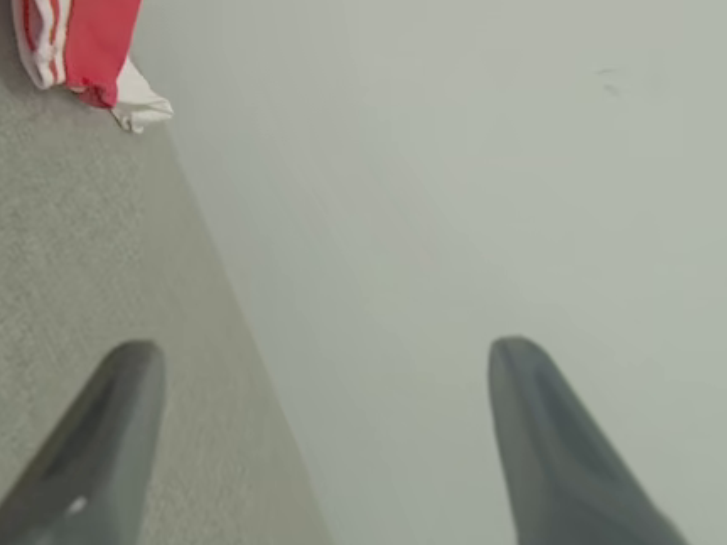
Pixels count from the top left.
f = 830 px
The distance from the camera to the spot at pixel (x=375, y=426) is 71.3 cm.
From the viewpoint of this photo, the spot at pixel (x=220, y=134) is 63.3 cm away.
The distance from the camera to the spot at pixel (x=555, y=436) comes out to 8.7 cm.
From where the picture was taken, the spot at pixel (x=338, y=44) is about 60.2 cm away.
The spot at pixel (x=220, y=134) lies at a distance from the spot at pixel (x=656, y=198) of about 33.2 cm.
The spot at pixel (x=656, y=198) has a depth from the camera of 62.1 cm.
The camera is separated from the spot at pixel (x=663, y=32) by 57.9 cm.
